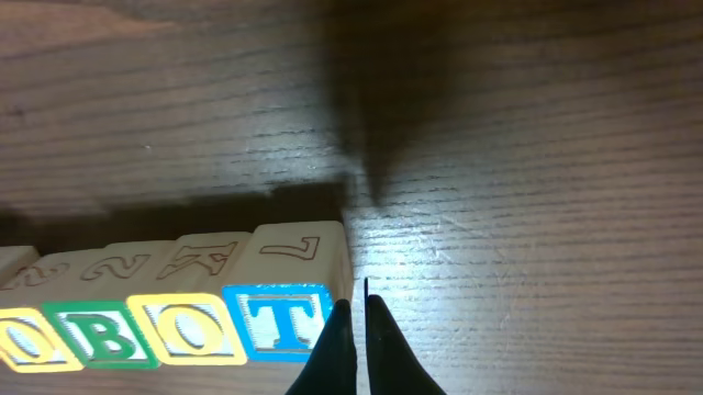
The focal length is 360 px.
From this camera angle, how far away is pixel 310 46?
9.2cm

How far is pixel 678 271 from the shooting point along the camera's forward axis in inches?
4.37

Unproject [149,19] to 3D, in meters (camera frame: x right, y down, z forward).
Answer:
(-0.053, -0.047, 0.094)

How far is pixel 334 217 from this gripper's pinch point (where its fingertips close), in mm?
35

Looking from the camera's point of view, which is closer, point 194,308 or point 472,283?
point 194,308

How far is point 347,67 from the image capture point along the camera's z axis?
94 millimetres

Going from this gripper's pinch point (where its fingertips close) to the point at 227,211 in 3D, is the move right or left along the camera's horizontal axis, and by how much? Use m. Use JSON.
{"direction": "left", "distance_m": 0.040}

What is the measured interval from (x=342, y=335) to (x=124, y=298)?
2.63 inches

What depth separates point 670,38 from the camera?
83 millimetres

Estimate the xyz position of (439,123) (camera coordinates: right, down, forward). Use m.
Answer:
(0.025, -0.020, 0.098)

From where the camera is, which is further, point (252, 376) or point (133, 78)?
point (252, 376)

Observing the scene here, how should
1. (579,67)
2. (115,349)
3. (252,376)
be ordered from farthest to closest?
(252,376) > (115,349) > (579,67)

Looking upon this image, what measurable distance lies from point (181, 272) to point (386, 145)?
0.231 ft

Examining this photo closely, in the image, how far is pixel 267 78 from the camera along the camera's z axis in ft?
0.32

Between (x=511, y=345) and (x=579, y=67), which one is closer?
(x=579, y=67)

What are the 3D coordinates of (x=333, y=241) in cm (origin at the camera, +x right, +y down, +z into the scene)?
(-0.4, 1.4, 10.5)

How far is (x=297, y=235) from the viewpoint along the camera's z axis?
110mm

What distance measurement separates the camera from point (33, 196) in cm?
12.6

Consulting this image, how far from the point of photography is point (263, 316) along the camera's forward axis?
95 mm

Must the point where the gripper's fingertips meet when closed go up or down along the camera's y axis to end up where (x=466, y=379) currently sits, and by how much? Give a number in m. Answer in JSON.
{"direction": "down", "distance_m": 0.040}

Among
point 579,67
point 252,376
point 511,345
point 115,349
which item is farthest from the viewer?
point 252,376

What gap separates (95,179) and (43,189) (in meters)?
0.02

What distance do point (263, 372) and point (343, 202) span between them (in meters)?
0.10

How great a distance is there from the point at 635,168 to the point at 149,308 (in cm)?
14.1

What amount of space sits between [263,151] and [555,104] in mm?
82

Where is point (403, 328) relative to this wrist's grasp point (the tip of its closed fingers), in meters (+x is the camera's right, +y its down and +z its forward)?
(0.021, 0.016, 0.041)

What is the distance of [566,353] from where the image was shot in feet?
0.43
